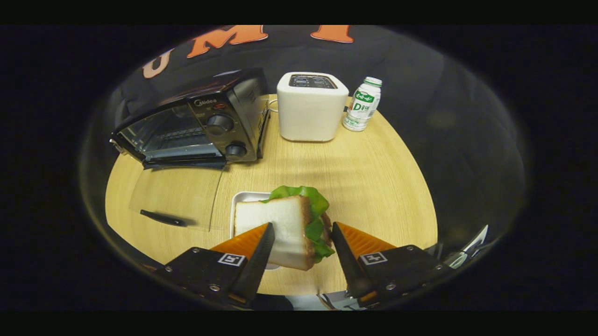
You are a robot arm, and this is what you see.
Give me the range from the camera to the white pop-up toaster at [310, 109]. 24.4 cm
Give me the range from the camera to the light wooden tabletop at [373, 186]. 27.8 cm
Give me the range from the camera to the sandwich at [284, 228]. 14.2 cm
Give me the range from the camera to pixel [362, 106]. 29.4 cm
